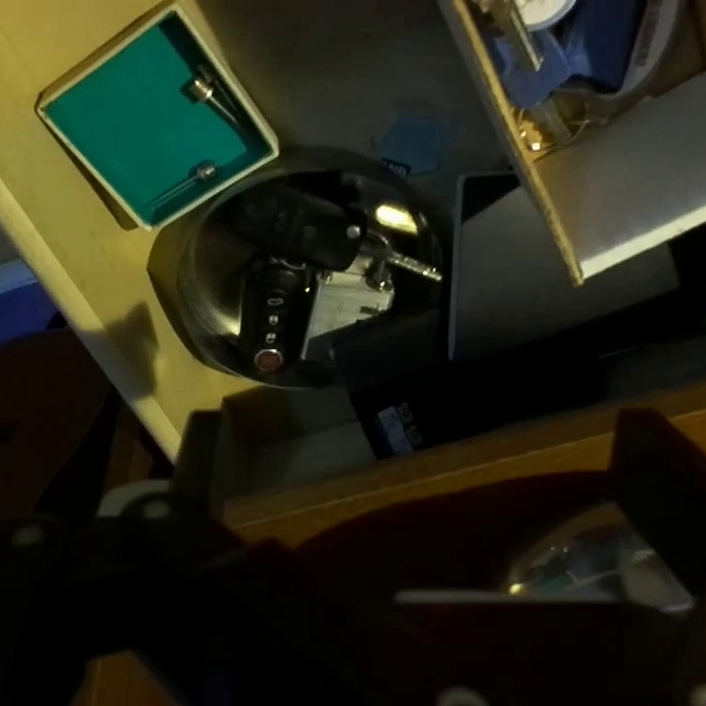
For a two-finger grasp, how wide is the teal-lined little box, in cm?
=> 7.4cm.
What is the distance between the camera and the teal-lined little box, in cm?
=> 31.0cm.
